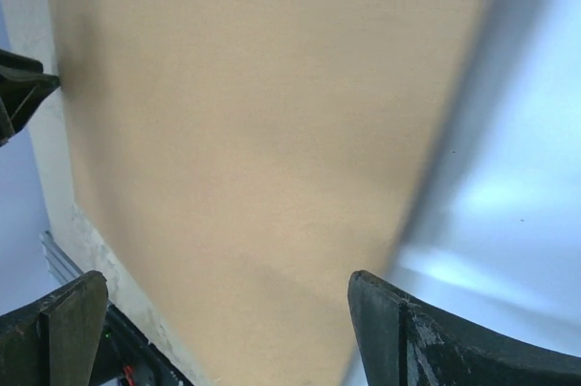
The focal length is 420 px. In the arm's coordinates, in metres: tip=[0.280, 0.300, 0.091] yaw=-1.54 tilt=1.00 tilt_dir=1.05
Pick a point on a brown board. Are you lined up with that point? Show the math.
Brown board: pixel (253, 109)
Going straight down, the gripper lands at: (357, 227)
Gap right in the picture ≈ -0.073 m
Gap up in the picture ≈ 0.044 m
Picture right, in the arm's axes = (cos(yaw), sin(yaw)) = (cos(-1.54), sin(-1.54)) = (0.031, -1.000)
Picture up, in the arm's axes = (-sin(yaw), cos(yaw)) = (1.000, 0.031)
Move = gap right × picture right + gap up × picture up = -0.073 × (0.031, -1.000) + 0.044 × (1.000, 0.031) = (0.042, 0.074) m
Target = tip + move = (0.280, 0.300) + (0.042, 0.074) = (0.322, 0.374) m
Distance to move = √(0.042² + 0.074²) = 0.085 m
Lined up (within 0.02 m)? 0.085 ≥ 0.02, so no
